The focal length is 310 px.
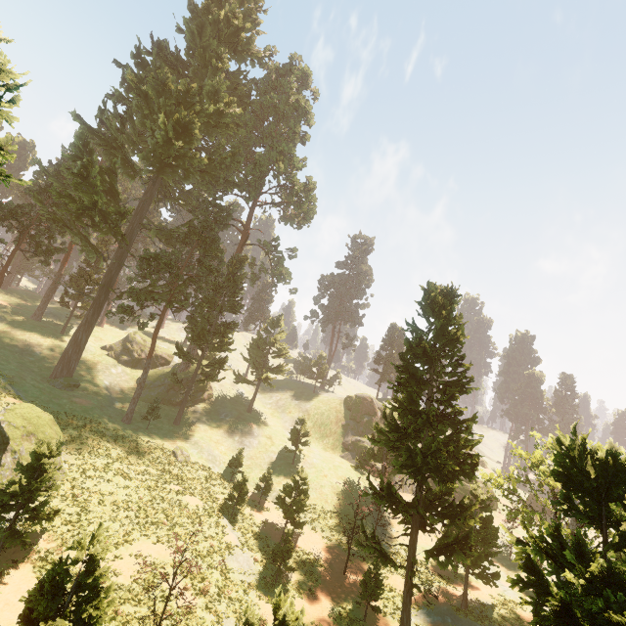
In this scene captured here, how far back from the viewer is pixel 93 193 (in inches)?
1262

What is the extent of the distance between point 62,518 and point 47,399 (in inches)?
646

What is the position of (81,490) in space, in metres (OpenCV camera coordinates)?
(-16.77, 12.87, 22.69)

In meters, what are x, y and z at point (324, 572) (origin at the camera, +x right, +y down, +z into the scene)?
(0.91, 21.03, 25.34)

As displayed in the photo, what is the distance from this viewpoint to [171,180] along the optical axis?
41812 mm

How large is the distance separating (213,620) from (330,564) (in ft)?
40.9

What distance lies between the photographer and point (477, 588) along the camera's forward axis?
2766cm

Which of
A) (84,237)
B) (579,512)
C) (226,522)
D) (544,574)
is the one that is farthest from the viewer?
(84,237)

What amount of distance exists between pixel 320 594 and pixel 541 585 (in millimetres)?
17938

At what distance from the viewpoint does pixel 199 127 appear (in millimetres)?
40469

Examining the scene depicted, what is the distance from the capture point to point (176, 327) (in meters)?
79.8

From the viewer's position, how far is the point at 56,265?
73688 mm

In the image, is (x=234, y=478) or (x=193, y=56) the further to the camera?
(x=193, y=56)

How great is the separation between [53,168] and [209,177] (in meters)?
23.1

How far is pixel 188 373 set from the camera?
1857 inches

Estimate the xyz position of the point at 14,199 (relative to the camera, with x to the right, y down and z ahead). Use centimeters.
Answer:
(-6635, -2530, 6950)

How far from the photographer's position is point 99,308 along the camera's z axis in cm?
3819

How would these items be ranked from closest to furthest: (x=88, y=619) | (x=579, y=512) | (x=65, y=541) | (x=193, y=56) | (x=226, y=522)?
(x=88, y=619), (x=579, y=512), (x=65, y=541), (x=226, y=522), (x=193, y=56)

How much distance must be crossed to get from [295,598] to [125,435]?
72.7ft

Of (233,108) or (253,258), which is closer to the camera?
(233,108)

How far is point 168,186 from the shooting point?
4597cm

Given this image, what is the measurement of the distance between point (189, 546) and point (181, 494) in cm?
594

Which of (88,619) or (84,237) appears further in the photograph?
(84,237)
